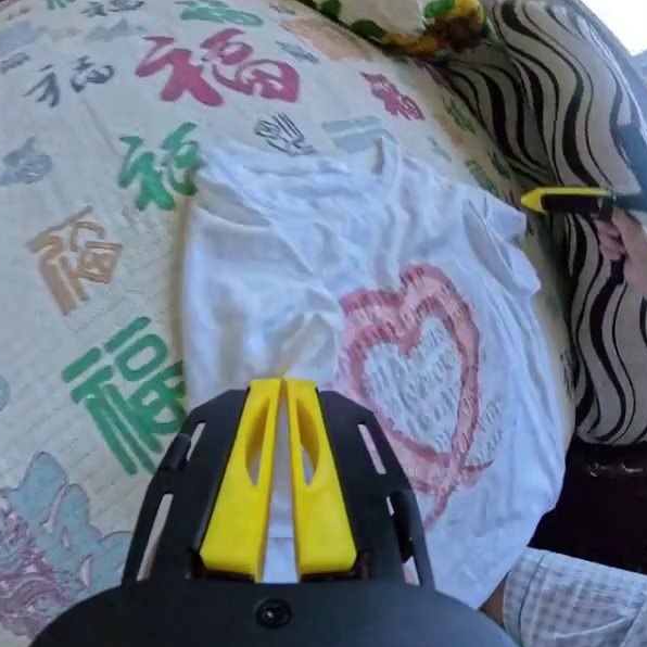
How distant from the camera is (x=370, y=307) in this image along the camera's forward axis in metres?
0.28

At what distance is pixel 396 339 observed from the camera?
0.28 metres

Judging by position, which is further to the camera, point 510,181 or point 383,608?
point 510,181

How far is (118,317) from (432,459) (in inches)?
11.85

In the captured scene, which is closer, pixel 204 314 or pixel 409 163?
pixel 204 314

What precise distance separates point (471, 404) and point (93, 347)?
362 millimetres

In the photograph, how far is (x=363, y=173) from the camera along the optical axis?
323mm

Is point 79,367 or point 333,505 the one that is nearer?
point 333,505

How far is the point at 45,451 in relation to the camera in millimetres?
136

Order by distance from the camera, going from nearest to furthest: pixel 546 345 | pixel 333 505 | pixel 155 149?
pixel 333 505
pixel 155 149
pixel 546 345

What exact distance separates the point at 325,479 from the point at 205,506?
32 millimetres

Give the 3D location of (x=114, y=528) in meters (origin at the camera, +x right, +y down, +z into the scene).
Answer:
(-0.141, 0.135, 0.144)

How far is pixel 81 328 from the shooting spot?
16.9cm

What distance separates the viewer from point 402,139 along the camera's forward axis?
39.5 cm

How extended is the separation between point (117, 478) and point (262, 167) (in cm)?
28.0

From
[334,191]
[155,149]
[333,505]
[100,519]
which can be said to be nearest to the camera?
[333,505]

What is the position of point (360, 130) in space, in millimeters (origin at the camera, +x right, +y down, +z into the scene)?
(53, -245, 353)

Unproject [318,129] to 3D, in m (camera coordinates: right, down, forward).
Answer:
(0.000, -0.221, 0.316)

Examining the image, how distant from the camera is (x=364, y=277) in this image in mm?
282

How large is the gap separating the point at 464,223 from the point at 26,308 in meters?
0.48

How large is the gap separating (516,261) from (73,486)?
0.60m

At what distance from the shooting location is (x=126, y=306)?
185mm

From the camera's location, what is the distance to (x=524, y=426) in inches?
14.51
